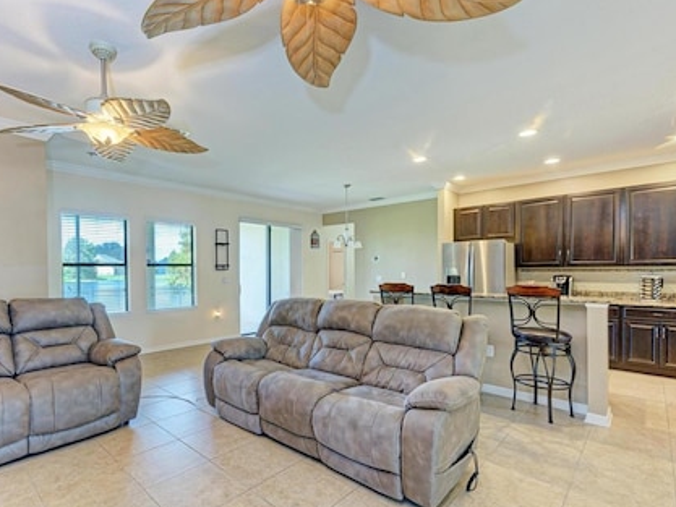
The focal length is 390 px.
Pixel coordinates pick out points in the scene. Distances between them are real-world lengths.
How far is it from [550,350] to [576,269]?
9.23 feet

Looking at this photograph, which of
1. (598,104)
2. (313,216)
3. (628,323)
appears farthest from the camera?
(313,216)

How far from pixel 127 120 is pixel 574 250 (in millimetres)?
5803

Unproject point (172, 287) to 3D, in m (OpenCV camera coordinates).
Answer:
(-2.70, 0.55, 5.87)

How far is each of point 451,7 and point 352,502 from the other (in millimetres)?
2354

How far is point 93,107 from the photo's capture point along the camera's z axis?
7.36 feet

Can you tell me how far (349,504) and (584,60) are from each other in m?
3.13

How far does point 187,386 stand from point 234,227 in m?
3.44

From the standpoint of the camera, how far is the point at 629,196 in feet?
18.0

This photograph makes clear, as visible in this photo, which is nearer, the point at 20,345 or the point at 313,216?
the point at 20,345

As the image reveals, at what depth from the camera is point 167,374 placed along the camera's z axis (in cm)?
435

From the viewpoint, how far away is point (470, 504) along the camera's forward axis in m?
2.19

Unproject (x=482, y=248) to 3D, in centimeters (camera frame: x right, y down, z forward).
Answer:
(208, -5, 615)

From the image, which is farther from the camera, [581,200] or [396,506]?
[581,200]

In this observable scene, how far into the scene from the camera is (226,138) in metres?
3.95

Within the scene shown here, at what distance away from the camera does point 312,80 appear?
175 centimetres

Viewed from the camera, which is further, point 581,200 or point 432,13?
point 581,200

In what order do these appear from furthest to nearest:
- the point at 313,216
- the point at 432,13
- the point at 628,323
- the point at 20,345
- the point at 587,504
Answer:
the point at 313,216 → the point at 628,323 → the point at 20,345 → the point at 587,504 → the point at 432,13

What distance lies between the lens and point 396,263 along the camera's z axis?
25.1 ft

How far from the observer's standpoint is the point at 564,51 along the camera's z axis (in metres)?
2.68

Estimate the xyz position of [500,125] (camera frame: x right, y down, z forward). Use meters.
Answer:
(1.49, -1.21, 3.97)

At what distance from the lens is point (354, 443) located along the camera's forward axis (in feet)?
7.32

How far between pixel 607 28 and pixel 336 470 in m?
3.03
